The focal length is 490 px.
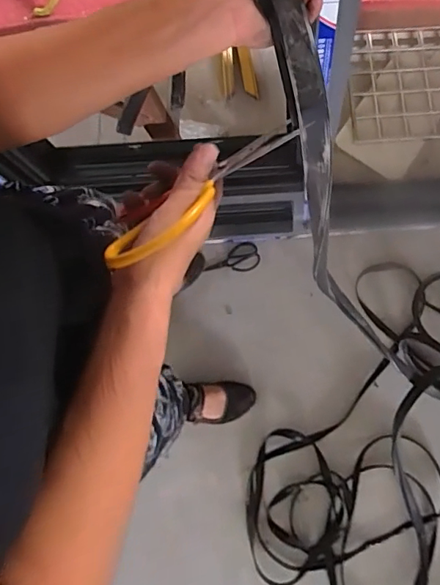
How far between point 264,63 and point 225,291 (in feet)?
2.317

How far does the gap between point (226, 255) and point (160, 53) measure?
1125 millimetres

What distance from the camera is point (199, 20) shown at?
319 mm

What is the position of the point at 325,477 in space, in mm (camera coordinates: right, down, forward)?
(279, 440, 1390)

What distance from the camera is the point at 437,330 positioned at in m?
1.345

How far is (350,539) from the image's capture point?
55.53 inches

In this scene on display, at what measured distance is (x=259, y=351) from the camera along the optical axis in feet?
4.679

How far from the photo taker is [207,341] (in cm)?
143.5

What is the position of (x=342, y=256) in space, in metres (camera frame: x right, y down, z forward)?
(0.355, -0.110, 1.393)

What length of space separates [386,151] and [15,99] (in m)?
1.298

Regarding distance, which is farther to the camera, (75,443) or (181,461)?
(181,461)

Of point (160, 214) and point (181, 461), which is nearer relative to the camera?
point (160, 214)

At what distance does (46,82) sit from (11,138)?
54 millimetres

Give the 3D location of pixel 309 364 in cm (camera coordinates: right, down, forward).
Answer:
(25.0, 17.7, 140.8)

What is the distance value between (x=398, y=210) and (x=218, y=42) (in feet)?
3.814

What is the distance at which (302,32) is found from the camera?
353mm

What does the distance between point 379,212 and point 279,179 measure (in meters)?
0.455

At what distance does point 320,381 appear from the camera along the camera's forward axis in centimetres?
140.4

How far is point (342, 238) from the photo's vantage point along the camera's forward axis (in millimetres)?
1400

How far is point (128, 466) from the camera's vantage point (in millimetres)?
385

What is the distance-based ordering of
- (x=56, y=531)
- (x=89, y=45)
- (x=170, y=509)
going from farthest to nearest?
(x=170, y=509) → (x=56, y=531) → (x=89, y=45)

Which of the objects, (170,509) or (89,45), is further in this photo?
(170,509)

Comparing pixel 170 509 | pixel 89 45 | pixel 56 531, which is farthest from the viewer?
pixel 170 509
